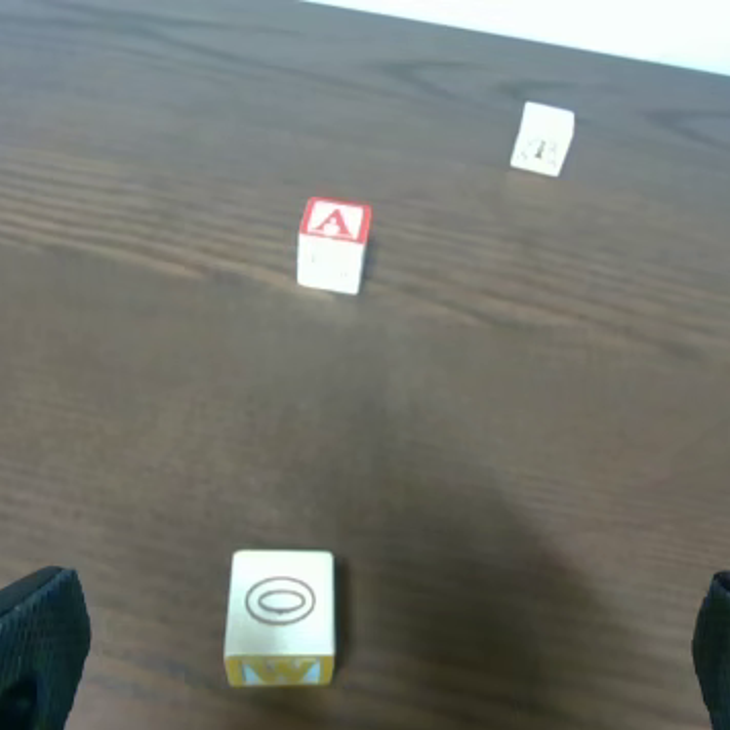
What's the fingertip-to-target distance if the target is the pale block @ (544, 140)?
Answer:
35.7 centimetres
